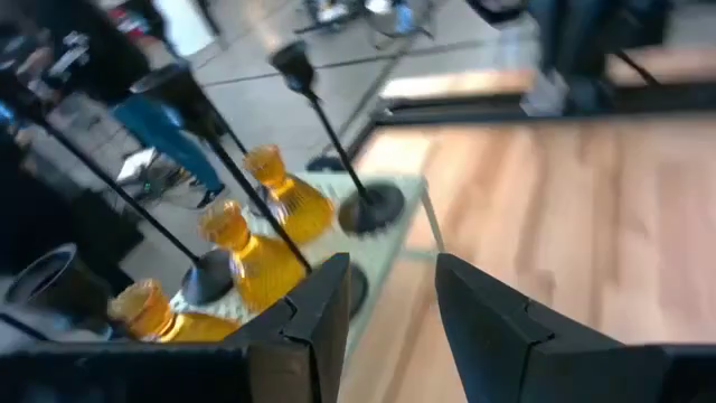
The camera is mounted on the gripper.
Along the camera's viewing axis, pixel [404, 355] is 387 mm out.
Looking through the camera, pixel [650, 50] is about 578 mm away.
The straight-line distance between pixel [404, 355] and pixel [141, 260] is 2429 mm.
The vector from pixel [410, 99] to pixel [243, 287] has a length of 555 mm.
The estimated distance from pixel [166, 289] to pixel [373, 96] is 1893 mm.
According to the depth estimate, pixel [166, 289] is 2015 mm from the camera.
